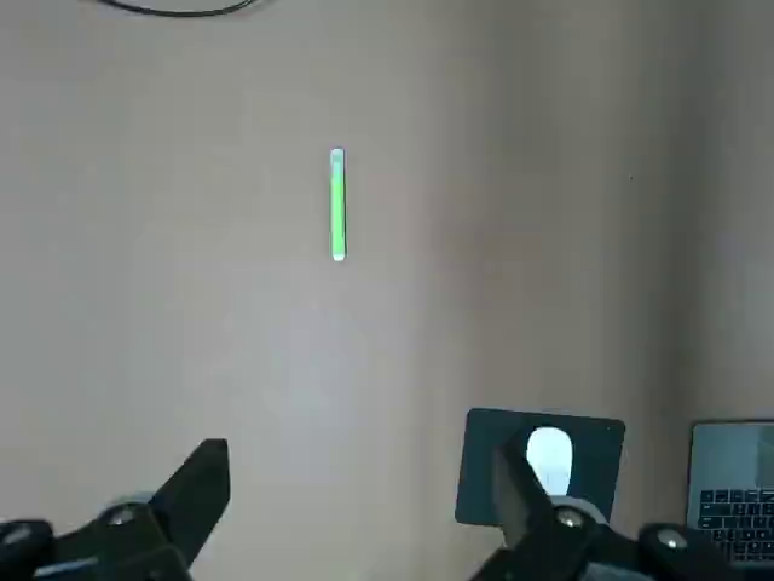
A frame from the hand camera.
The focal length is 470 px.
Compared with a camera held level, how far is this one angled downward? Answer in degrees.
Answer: 83
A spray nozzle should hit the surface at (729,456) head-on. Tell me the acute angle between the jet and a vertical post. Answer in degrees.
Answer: 0
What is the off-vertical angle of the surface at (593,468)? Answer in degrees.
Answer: 89
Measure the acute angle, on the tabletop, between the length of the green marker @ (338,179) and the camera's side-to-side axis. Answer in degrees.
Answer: 90
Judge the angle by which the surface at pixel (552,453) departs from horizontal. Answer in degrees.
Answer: 2
